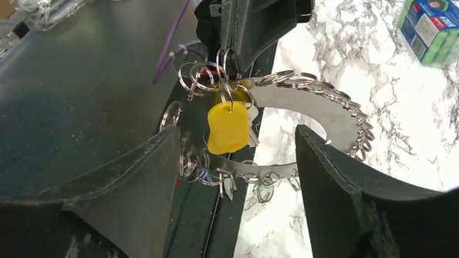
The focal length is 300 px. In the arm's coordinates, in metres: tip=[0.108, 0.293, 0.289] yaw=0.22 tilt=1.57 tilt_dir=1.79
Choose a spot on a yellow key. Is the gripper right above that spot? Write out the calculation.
Yellow key: at (228, 125)
Going straight down, the gripper lands at: (249, 256)
Offset right in the image ≈ -0.006 m
Offset up in the image ≈ 0.016 m
Image right, in the arm's axes = (cos(yaw), sin(yaw)) = (cos(0.22), sin(0.22)) = (0.976, 0.218)
Image up, in the arm's axes = (-sin(yaw), cos(yaw)) = (-0.218, 0.976)
Move = offset right * image right + offset up * image up = -0.006 * (0.976, 0.218) + 0.016 * (-0.218, 0.976) = (-0.009, 0.014) m
Goal = tip + move = (0.108, 0.293) + (-0.009, 0.014) = (0.099, 0.307) m
Distance to move = sqrt((-0.009)^2 + 0.014^2) = 0.017 m
Lined up (within 0.02 m)? 0.017 < 0.02, so yes
